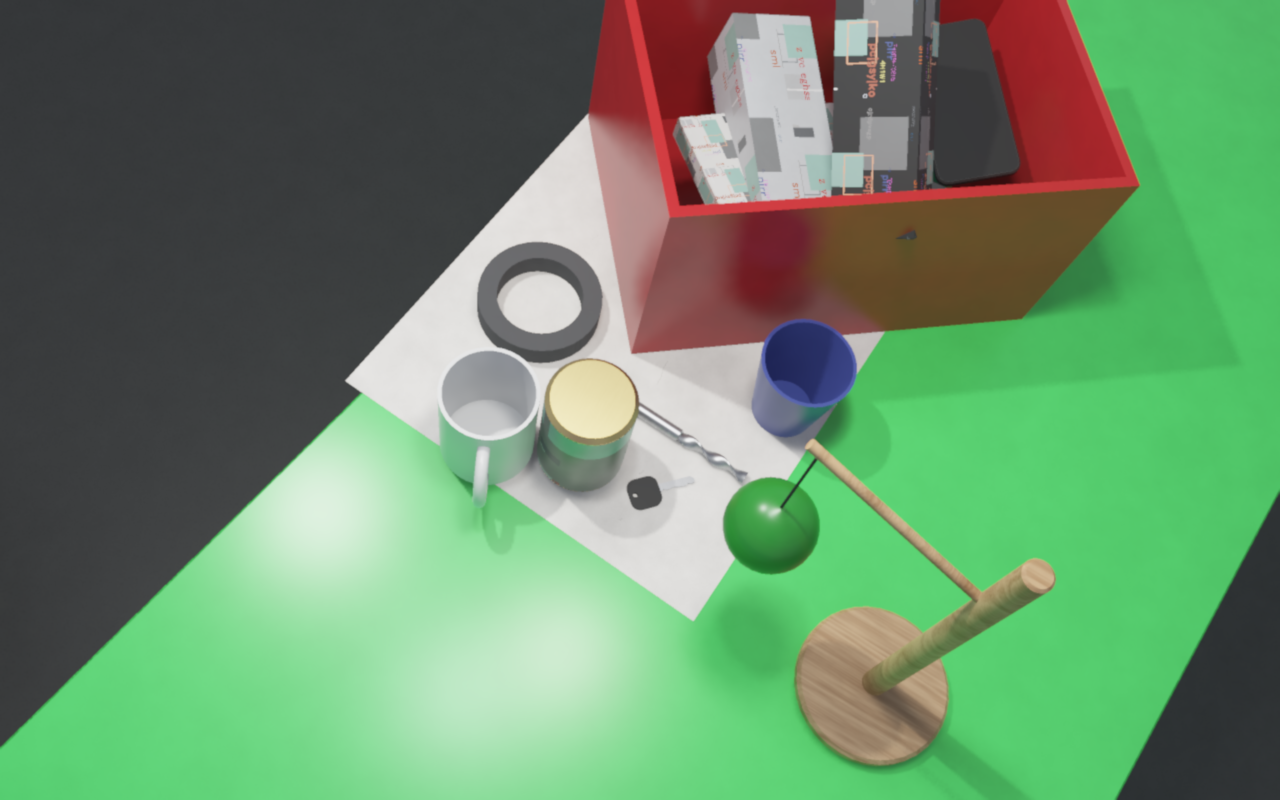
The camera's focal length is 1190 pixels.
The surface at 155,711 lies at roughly 88.2 centimeters from the camera.
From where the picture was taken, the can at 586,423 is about 90.5 centimeters away.
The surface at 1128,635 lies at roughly 101.2 centimeters from the camera.
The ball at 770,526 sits 78.2 centimeters from the camera.
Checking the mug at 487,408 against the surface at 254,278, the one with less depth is the mug at 487,408.
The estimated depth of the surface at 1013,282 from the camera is 105.5 centimeters.
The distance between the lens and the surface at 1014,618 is 100.4 centimeters.
